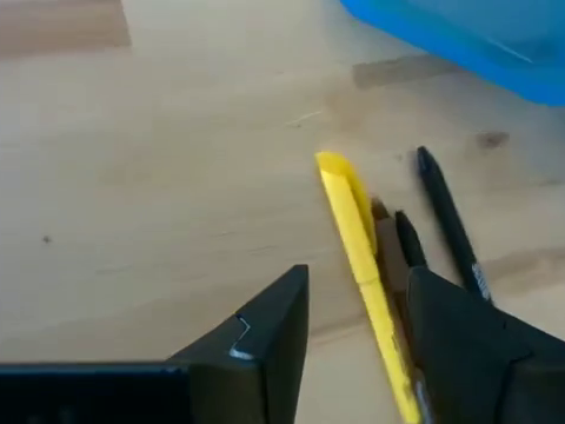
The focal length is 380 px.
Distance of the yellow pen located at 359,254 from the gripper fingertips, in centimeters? approx. 7.1 centimetres
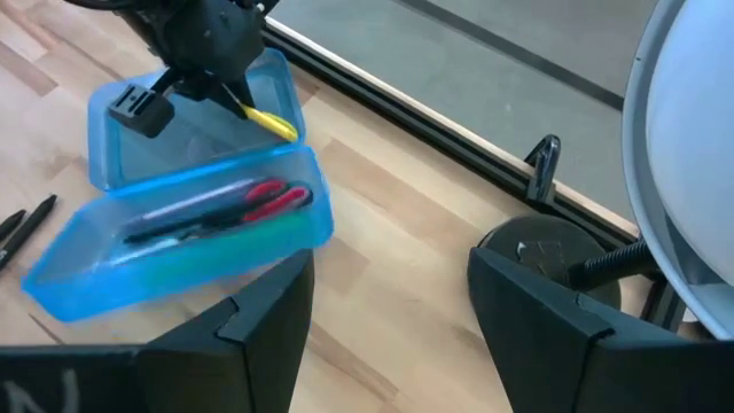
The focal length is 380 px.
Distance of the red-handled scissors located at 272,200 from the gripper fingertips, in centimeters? approx. 27.5 centimetres
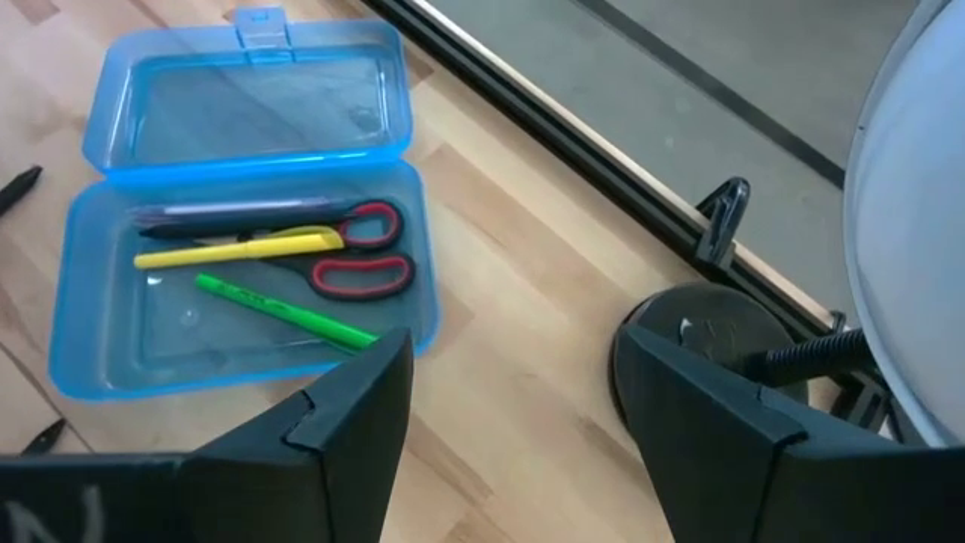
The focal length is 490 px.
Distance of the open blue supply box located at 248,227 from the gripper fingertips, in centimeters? approx. 29.0 centimetres
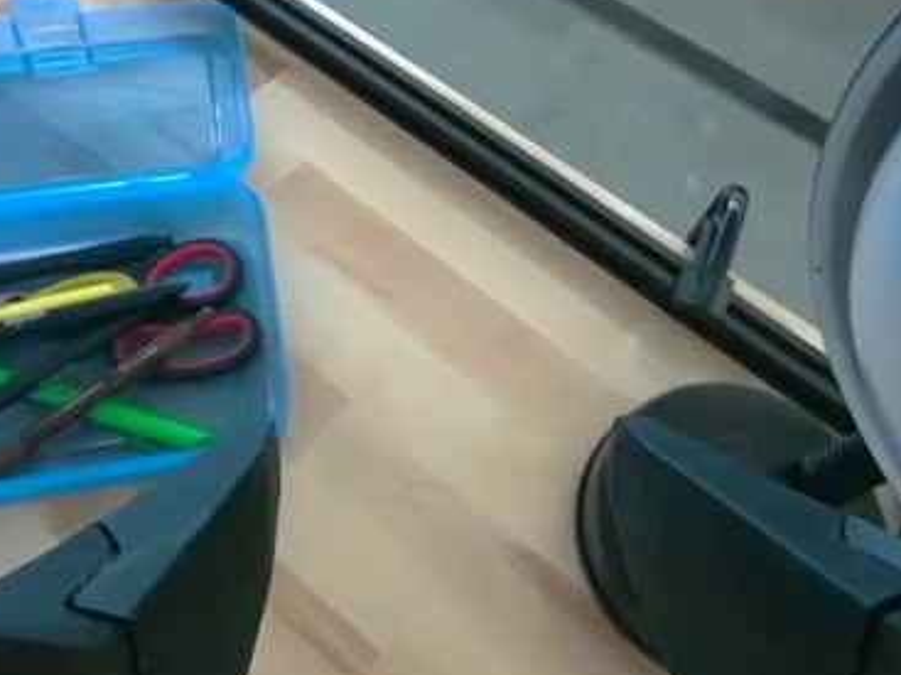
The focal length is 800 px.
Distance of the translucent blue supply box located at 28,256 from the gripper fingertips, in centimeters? approx. 34.2 centimetres
